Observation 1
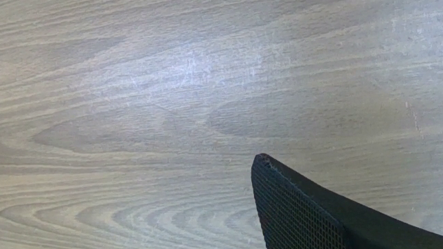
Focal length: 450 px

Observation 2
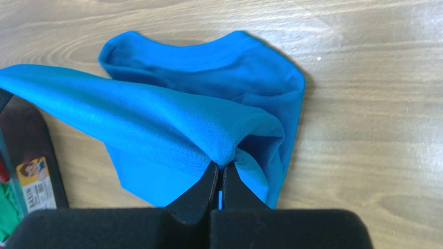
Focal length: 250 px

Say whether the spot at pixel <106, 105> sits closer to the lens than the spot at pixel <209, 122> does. no
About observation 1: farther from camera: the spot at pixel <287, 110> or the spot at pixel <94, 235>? The spot at pixel <94, 235> sits farther back.
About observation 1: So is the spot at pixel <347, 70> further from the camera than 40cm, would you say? no
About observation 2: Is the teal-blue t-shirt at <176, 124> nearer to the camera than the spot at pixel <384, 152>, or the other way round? It looks like the teal-blue t-shirt at <176, 124> is nearer.
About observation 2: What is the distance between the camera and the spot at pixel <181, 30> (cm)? Its depth is about 26.9cm.
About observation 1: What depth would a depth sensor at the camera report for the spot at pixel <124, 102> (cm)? 32.9cm from the camera.
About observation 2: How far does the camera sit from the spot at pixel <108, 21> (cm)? Roughly 32.5cm from the viewpoint.
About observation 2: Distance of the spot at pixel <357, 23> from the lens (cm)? 18.2cm.
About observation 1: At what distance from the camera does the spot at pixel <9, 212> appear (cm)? I'd estimate 37.7cm.
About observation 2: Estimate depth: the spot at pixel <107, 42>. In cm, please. Estimated at 30.9cm.
